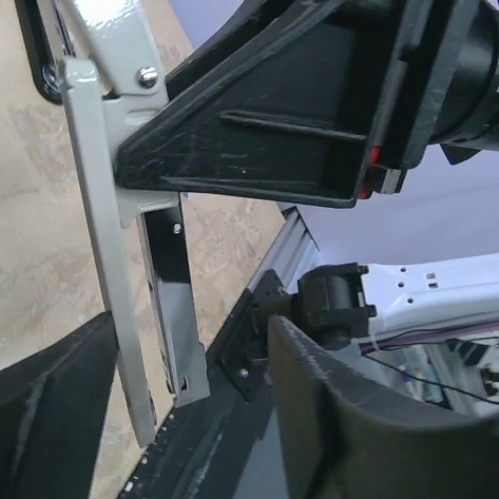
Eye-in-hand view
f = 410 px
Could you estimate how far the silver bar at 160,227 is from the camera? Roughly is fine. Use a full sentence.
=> In camera coordinates, the silver bar at 160,227 has a depth of 6 inches.
